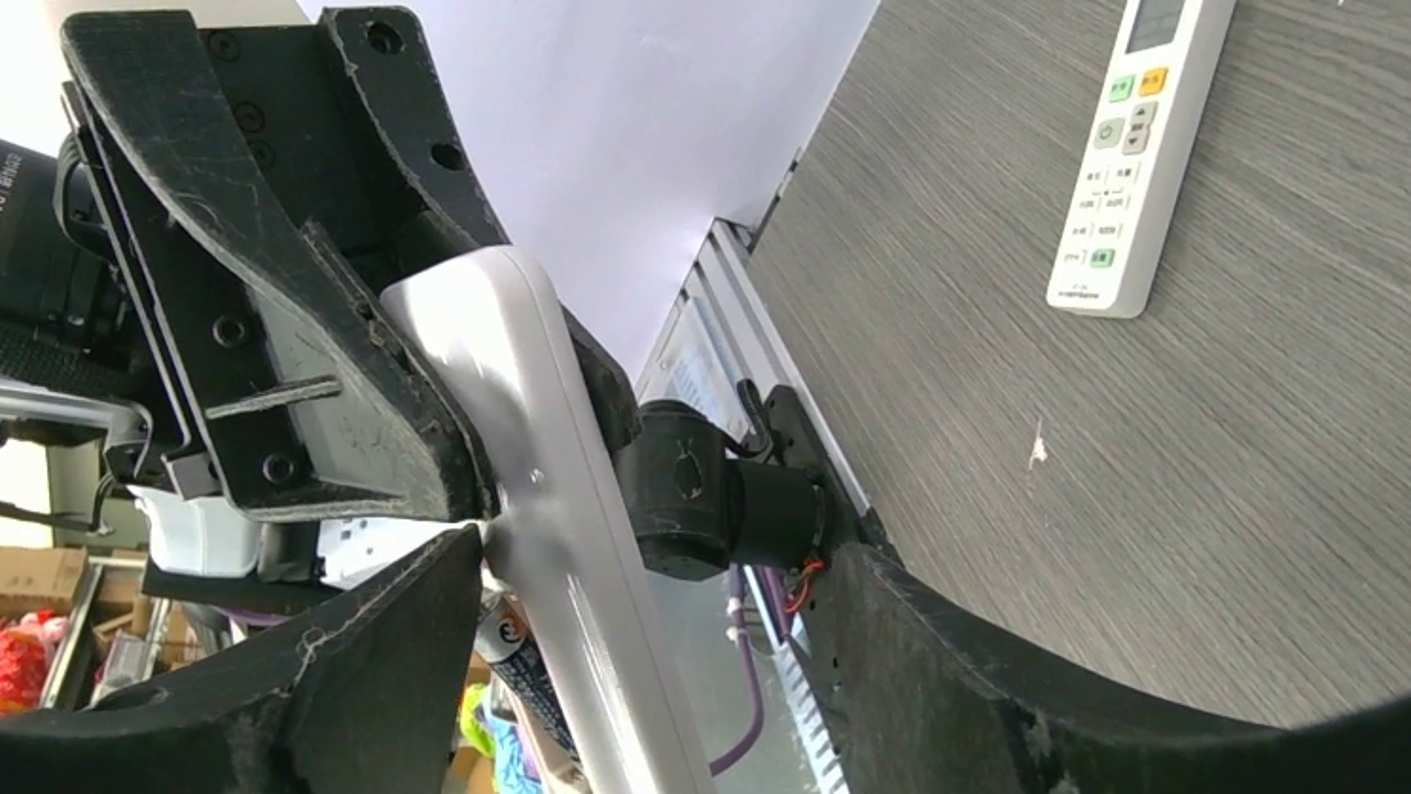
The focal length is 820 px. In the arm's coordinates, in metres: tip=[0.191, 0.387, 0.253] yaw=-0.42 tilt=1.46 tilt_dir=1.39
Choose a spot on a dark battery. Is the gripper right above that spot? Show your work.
Dark battery: pixel (508, 649)
Where the gripper would land: (654, 550)
Gap right in the picture ≈ -0.022 m
Gap up in the picture ≈ -0.015 m
Picture right, in the arm's axes = (cos(yaw), sin(yaw)) = (cos(-0.42), sin(-0.42)) = (0.913, -0.408)
Picture up, in the arm's axes = (-sin(yaw), cos(yaw)) = (0.408, 0.913)
Move = gap right × picture right + gap up × picture up = -0.022 × (0.913, -0.408) + (-0.015) × (0.408, 0.913) = (-0.026, -0.005) m
New position = tip + move = (0.191, 0.387) + (-0.026, -0.005) = (0.165, 0.382) m
Length of the move = √((-0.026)² + (-0.005)²) = 0.026 m
Lined up (within 0.02 m)? 0.026 ≥ 0.02, so no
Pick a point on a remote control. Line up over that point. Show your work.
Remote control: pixel (1120, 190)
Where the gripper would land: (654, 550)
Gap right in the picture ≈ -0.016 m, after correcting for the viewing angle (in raw pixels, the point is right of the landing spot)
Gap up in the picture ≈ 0.185 m
Picture right, in the arm's axes = (cos(yaw), sin(yaw)) = (cos(-0.42), sin(-0.42)) = (0.913, -0.408)
Picture up, in the arm's axes = (-sin(yaw), cos(yaw)) = (0.408, 0.913)
Move = gap right × picture right + gap up × picture up = -0.016 × (0.913, -0.408) + 0.185 × (0.408, 0.913) = (0.061, 0.175) m
New position = tip + move = (0.191, 0.387) + (0.061, 0.175) = (0.252, 0.562) m
Length of the move = √(0.061² + 0.175²) = 0.185 m
Lined up before the move (within 0.02 m)? 0.185 ≥ 0.02, so no
